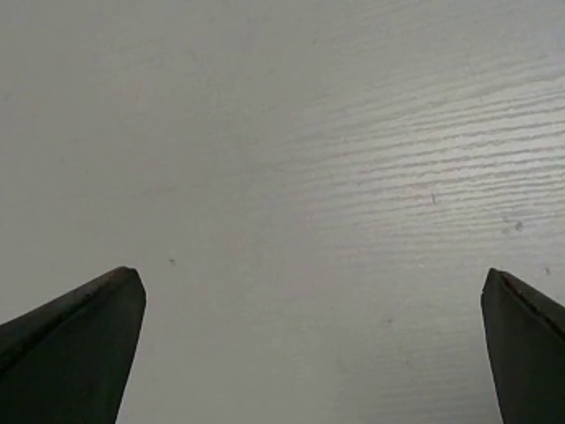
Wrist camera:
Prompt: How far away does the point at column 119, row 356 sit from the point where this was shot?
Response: 13.8 centimetres

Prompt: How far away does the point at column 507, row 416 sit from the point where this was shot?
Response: 12.7 centimetres

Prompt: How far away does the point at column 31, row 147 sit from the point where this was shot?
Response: 41.6 centimetres

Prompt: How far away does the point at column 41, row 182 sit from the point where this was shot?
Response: 41.0 centimetres

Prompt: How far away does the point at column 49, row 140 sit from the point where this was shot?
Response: 40.9 centimetres

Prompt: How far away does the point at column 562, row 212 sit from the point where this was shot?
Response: 26.6 centimetres

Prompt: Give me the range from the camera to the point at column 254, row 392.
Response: 33.2 centimetres

